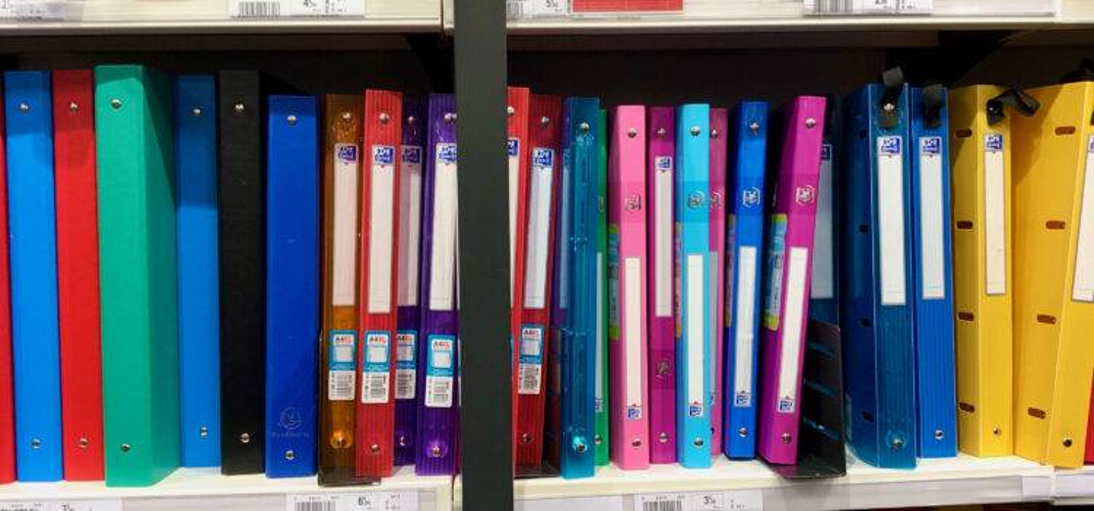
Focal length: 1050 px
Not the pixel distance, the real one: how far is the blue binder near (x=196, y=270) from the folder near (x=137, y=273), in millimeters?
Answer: 48 mm.
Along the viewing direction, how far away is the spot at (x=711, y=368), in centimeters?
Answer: 89.6 cm.
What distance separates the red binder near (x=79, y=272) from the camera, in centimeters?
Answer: 85.2 cm.
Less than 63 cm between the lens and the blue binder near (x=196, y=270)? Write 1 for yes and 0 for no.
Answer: 0
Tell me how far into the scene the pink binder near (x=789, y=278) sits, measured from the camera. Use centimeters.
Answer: 87.3 cm.
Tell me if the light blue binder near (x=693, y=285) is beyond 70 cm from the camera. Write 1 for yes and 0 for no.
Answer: 1
